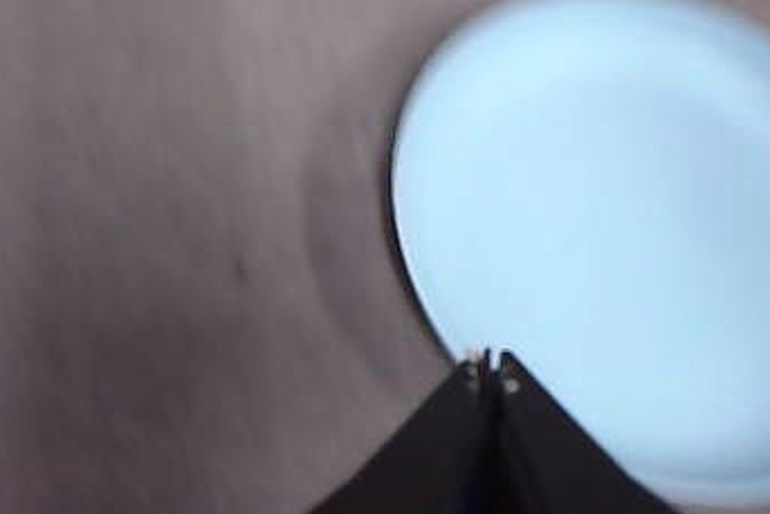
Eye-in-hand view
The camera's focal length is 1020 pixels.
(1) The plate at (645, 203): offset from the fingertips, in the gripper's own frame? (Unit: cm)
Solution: right 5.9, down 7.1, forward 24.3
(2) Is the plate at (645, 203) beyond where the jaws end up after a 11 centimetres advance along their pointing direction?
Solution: yes
